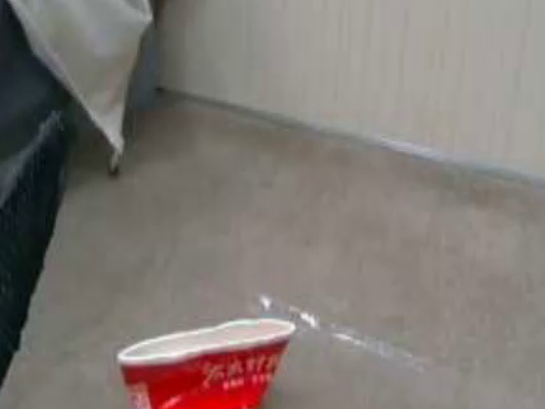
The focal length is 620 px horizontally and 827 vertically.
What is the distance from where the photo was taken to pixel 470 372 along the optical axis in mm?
657

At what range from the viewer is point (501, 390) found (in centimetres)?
63.9

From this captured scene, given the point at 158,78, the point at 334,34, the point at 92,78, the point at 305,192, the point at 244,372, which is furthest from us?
the point at 158,78

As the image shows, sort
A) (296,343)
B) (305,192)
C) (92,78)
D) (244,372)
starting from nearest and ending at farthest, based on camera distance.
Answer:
(244,372) < (296,343) < (92,78) < (305,192)

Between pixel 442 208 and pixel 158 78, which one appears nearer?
pixel 442 208

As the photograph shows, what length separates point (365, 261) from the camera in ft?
2.65

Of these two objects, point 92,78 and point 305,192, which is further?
point 305,192

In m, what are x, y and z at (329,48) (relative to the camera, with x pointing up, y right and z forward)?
(0.200, 0.098, 1.056)

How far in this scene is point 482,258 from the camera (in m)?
0.82

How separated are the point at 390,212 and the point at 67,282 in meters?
0.45

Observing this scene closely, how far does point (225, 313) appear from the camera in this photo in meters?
0.73

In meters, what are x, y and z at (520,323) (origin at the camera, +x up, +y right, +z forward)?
(-0.104, 0.290, 0.723)

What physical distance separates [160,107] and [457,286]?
62.7 centimetres

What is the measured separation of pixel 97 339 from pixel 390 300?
33.8 cm

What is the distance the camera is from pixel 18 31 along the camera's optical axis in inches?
30.24

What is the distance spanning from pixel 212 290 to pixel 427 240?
0.994ft

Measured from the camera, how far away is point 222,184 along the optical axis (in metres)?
0.95

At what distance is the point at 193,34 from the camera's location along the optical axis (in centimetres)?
114.8

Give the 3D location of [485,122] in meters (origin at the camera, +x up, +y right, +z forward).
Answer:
(0.099, 0.346, 0.993)

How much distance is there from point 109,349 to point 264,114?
553 millimetres

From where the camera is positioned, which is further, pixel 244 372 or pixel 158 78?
pixel 158 78

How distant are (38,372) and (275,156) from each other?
0.49m

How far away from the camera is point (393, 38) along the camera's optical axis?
1.01 m
